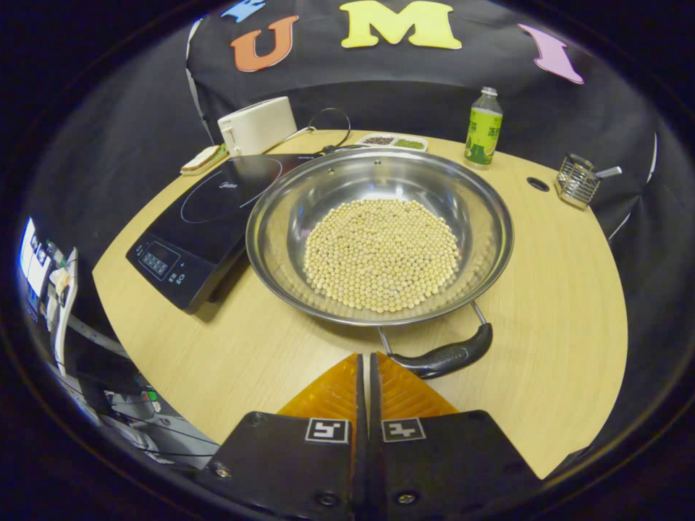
Operator: Report the depth value at the white toaster @ [258, 124]. [inches] Just the number.
Robot: 18.9
Operator: Would you say the green bottle @ [483, 129] or the pot @ [274, 217] is farther from the camera?
Robot: green bottle
Operator: Can you tell me whether the spot at [236, 193] or the small divided dish @ [394, 142] is closer to the camera?
Robot: spot at [236, 193]
Operator: How far is the spot at [533, 157] from the small divided dish @ [394, 142]? [inches] Just the number.
Robot: 18.3
Operator: Need the closer of the black cooktop @ [202, 217] and the spot at [316, 124] to the camera.
Robot: black cooktop @ [202, 217]
